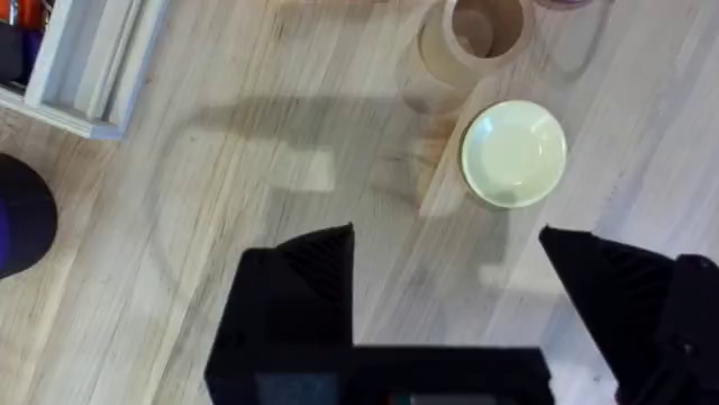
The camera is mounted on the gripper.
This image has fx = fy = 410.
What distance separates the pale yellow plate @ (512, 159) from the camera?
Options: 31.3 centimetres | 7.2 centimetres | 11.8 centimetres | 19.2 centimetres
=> 31.3 centimetres
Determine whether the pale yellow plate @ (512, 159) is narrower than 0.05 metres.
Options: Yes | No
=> No
